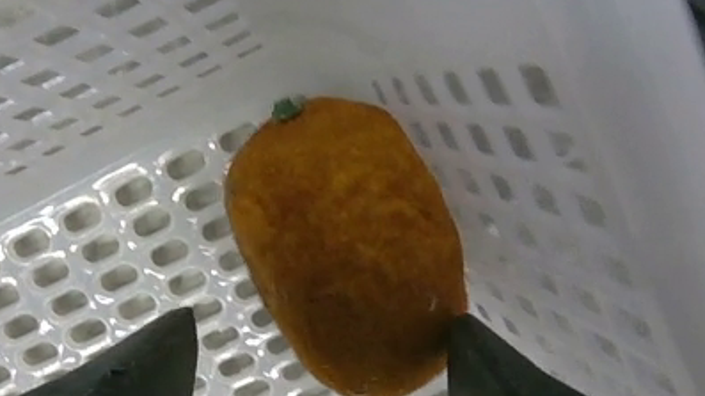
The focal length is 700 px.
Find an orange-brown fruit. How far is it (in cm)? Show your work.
Pixel: (347, 238)
Endpoints: (292, 113), (415, 389)
Apparent size = √((415 - 292)² + (389 - 113)²) = 302 px
True size ≈ 6.3 cm
Depth = focal length × true size / apparent size = 700 × 6.3 / 302 = 14.6 cm
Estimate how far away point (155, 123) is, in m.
0.170
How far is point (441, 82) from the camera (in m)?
0.120
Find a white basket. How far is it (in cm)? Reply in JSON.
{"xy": [29, 89], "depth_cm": 11.8}
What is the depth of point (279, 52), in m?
0.154
